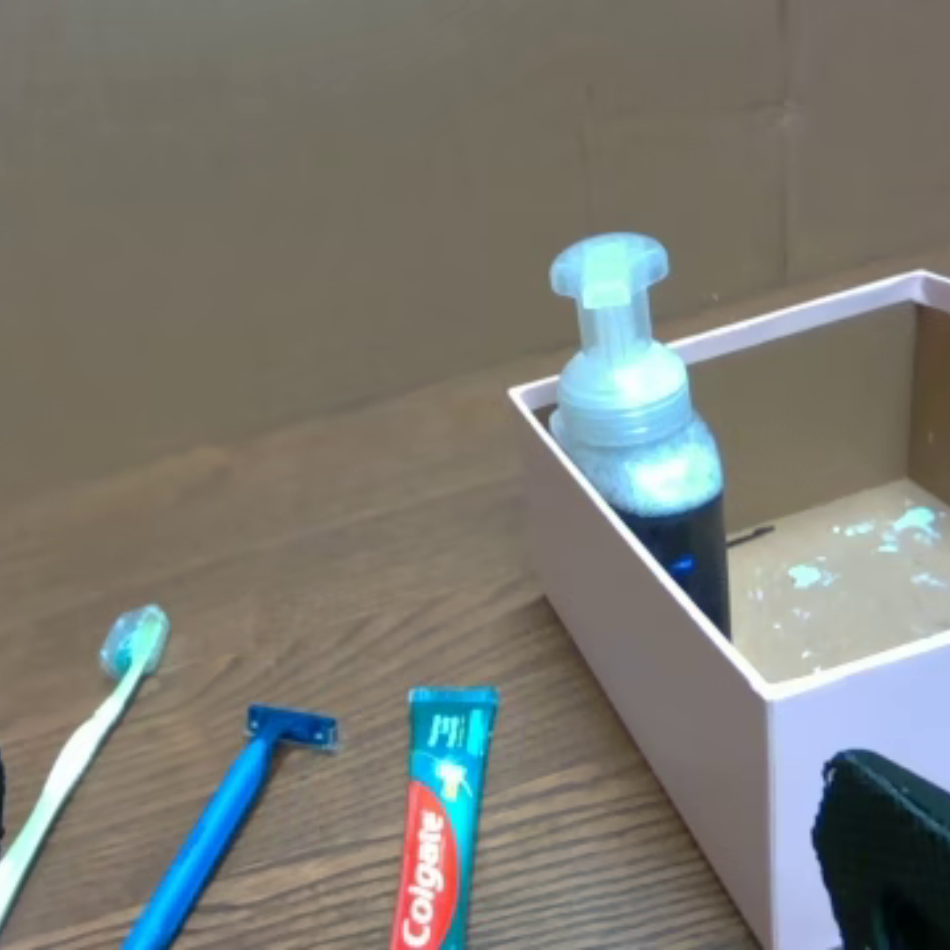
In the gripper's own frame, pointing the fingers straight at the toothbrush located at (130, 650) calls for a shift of 0.133 m left and 0.182 m down.
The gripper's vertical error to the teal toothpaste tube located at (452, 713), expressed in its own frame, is 0.156 m down.
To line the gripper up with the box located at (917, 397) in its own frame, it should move 0.229 m right and 0.063 m down.
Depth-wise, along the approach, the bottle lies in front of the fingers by 0.179 m.
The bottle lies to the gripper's right.
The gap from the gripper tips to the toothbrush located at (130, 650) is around 0.345 m.
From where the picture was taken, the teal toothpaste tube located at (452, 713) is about 0.332 m away.
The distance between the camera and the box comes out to 0.382 m.
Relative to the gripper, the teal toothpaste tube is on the right.
